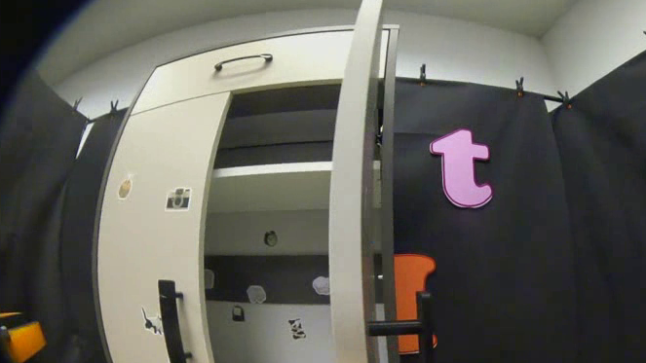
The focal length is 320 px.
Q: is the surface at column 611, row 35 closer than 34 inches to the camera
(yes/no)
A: no
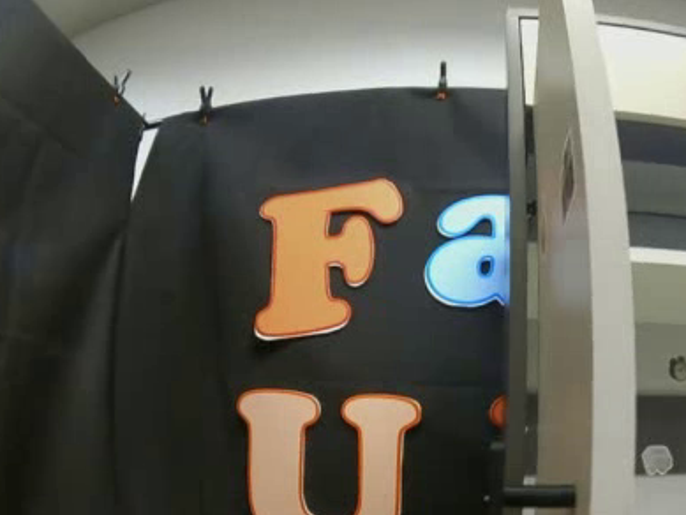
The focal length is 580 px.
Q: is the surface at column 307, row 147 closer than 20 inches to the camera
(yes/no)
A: no
